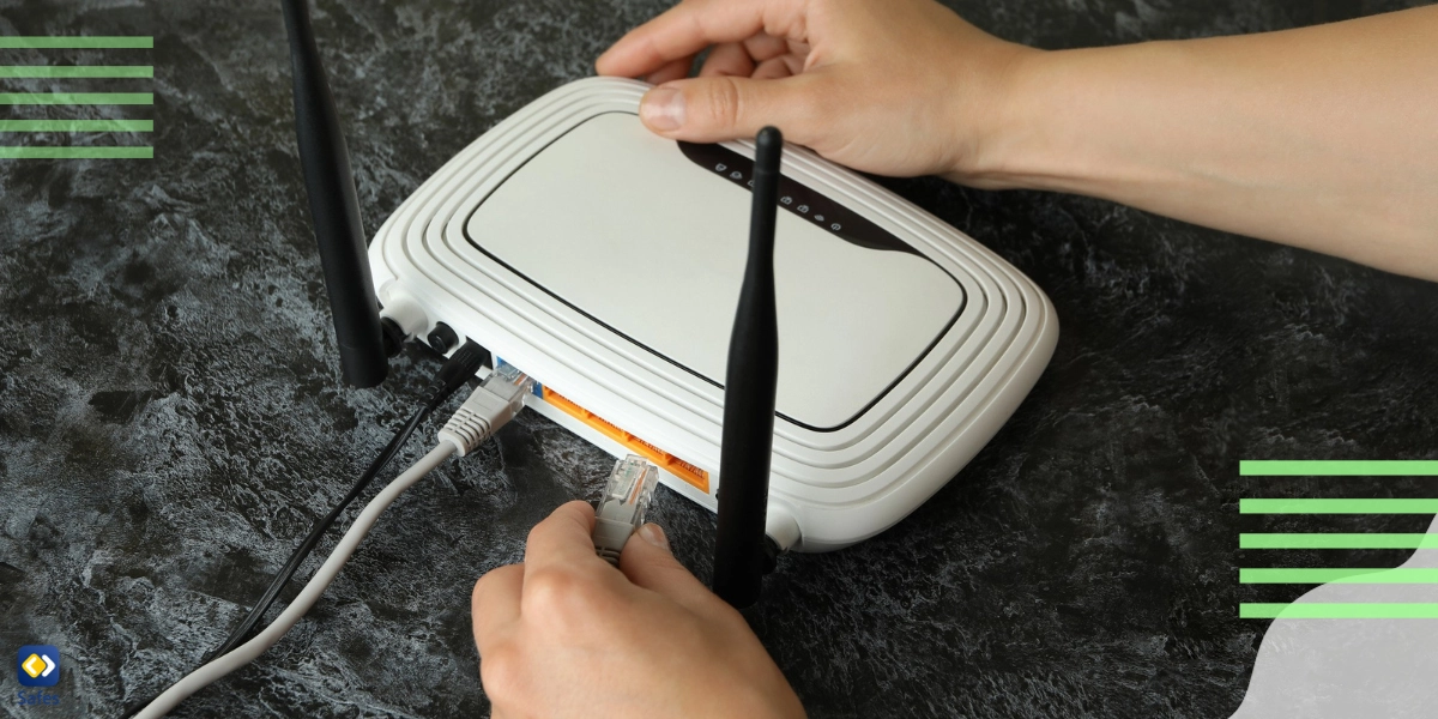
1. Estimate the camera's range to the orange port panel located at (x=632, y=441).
Roughly 457 millimeters
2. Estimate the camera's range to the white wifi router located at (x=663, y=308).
Roughly 461 millimeters
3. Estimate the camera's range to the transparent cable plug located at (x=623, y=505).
Roughly 428 millimeters
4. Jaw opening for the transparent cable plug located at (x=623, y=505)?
Roughly 13 millimeters
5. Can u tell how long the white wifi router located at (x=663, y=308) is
Roughly 193 millimeters
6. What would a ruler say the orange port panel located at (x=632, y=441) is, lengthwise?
Roughly 55 millimeters
